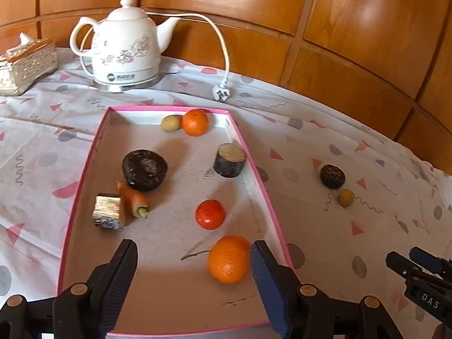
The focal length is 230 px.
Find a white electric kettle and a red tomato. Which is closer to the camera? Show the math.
White electric kettle: at (128, 44), depth ~ 36.4 cm
Red tomato: at (210, 215), depth ~ 21.3 cm
Comparison: 21.3 < 36.4
Closer to the camera: red tomato
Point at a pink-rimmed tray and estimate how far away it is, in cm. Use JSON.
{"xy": [174, 297], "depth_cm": 17.6}
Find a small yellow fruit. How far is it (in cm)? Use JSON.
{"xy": [170, 123], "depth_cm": 32.3}
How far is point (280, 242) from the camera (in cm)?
19.4
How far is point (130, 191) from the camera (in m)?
0.225
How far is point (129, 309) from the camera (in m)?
0.162
